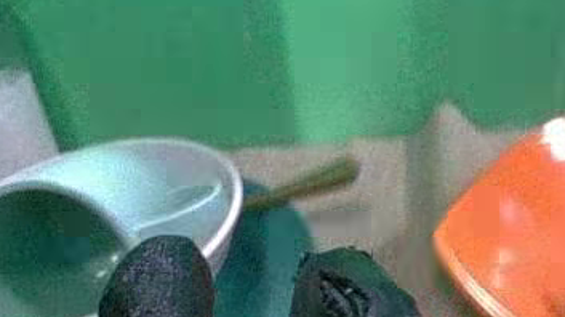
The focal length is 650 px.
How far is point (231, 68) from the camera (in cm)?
43.2
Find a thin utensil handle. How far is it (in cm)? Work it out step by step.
Pixel: (340, 172)
Endpoints: (252, 210), (357, 165)
Span in the image = √((357 − 252)² + (210 − 165)²) = 114 px
True span ≈ 5.8 cm
Depth = focal length × true span ÷ span in the image = 650 × 5.8 ÷ 114 = 33.1 cm
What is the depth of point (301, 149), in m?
0.445
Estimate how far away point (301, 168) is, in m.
0.426
